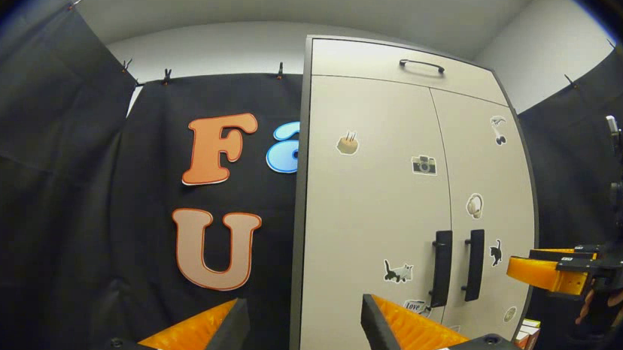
Is the cabinet seen at column 370, row 232 out past 30 inches from the camera? Reply YES or NO.
NO.
Could you check if the point at column 166, row 227 is closer to the camera than 70 inches? Reply YES or NO.
YES.
Need depth of the point at column 311, row 117 from the camera.
Around 16.8 inches.
